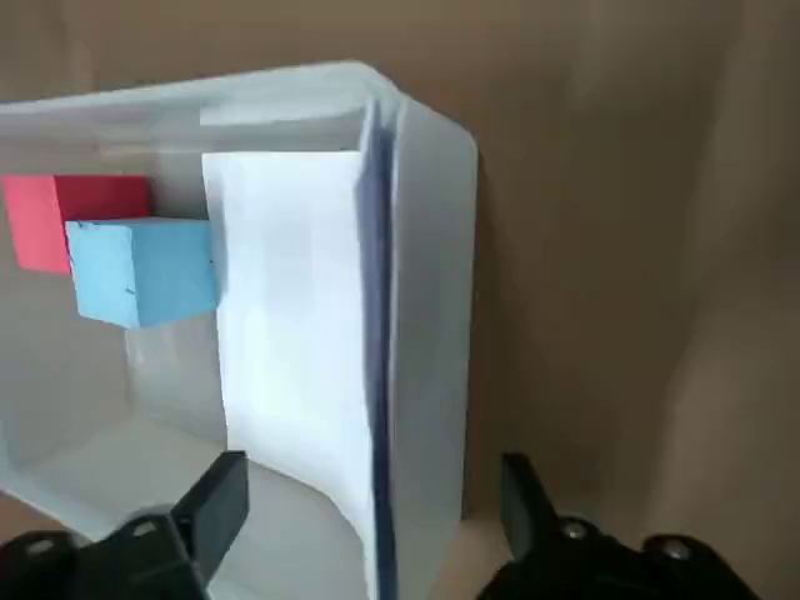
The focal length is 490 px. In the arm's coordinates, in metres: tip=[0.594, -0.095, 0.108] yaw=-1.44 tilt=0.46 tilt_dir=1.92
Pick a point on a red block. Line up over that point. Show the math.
Red block: pixel (55, 216)
Going straight down, the gripper lands at: (381, 459)
Gap right in the image ≈ -0.252 m
Gap up in the image ≈ 0.075 m
Image right, in the arm's axes = (cos(yaw), sin(yaw)) = (cos(-1.44), sin(-1.44)) = (0.130, -0.991)
Image up, in the arm's axes = (-sin(yaw), cos(yaw)) = (0.991, 0.130)
Move = gap right * image right + gap up * image up = -0.252 * (0.130, -0.991) + 0.075 * (0.991, 0.130) = (0.042, 0.259) m
New position = tip + move = (0.594, -0.095) + (0.042, 0.259) = (0.636, 0.164) m
Length of the move = sqrt(0.042^2 + 0.259^2) = 0.262 m
Lined up to begin with (within 0.02 m)? 0.262 >= 0.02, so no
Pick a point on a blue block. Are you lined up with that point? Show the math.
Blue block: pixel (141, 271)
Going straight down, the gripper lands at: (381, 459)
Gap right in the image ≈ -0.187 m
Gap up in the image ≈ 0.044 m
Image right, in the arm's axes = (cos(yaw), sin(yaw)) = (cos(-1.44), sin(-1.44)) = (0.130, -0.991)
Image up, in the arm's axes = (-sin(yaw), cos(yaw)) = (0.991, 0.130)
Move = gap right * image right + gap up * image up = -0.187 * (0.130, -0.991) + 0.044 * (0.991, 0.130) = (0.019, 0.191) m
New position = tip + move = (0.594, -0.095) + (0.019, 0.191) = (0.613, 0.096) m
Length of the move = sqrt(0.019^2 + 0.191^2) = 0.192 m
Lined up (within 0.02 m)? 0.192 >= 0.02, so no
